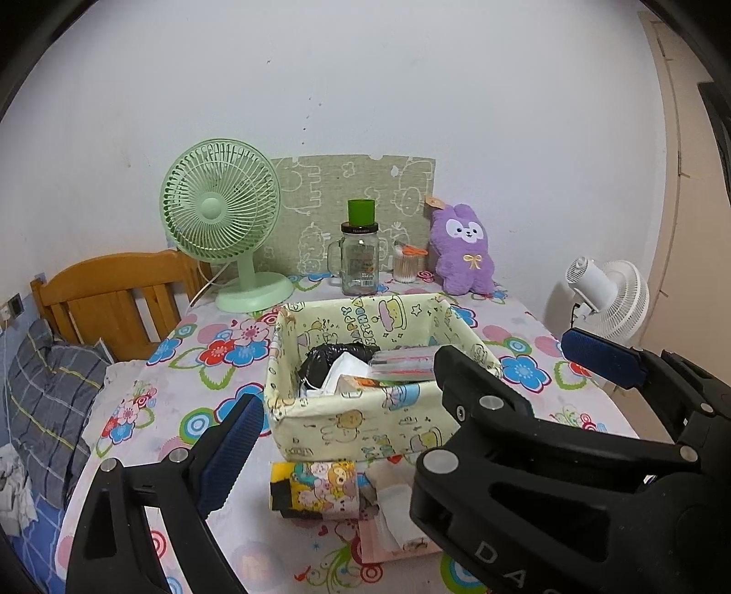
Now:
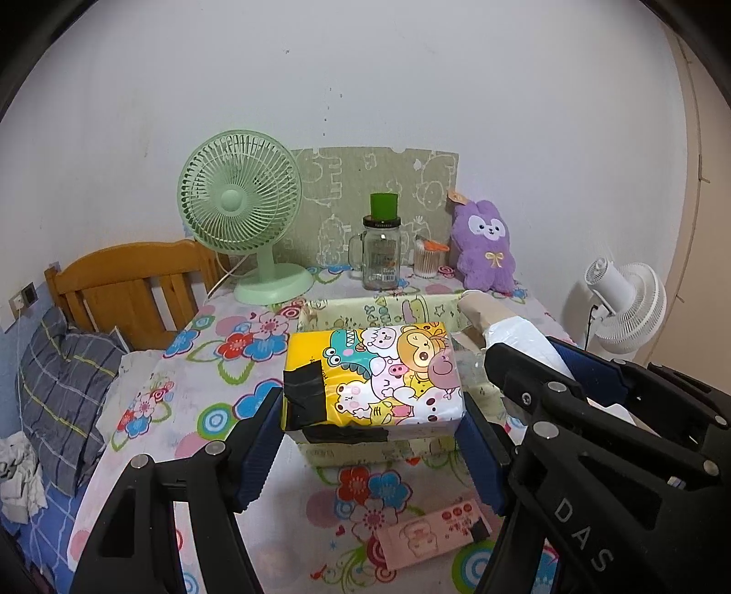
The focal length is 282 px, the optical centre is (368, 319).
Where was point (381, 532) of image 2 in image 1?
[364, 531]
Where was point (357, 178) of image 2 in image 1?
[335, 186]
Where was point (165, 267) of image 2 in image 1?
[148, 277]
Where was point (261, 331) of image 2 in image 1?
[242, 338]
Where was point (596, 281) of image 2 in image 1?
[577, 280]
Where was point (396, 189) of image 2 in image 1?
[374, 196]
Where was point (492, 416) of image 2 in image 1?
hidden
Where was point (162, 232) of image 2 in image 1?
[146, 242]
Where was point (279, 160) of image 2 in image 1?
[258, 168]
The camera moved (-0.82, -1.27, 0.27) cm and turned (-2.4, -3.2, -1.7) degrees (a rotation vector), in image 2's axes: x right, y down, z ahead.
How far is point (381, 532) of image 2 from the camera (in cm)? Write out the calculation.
Same point in image 1: (364, 531)
Lens distortion: too large to triangulate
Depth ≈ 18.2 cm
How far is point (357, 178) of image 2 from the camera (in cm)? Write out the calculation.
Same point in image 1: (335, 186)
Lens distortion: too large to triangulate
Depth ≈ 56.9 cm
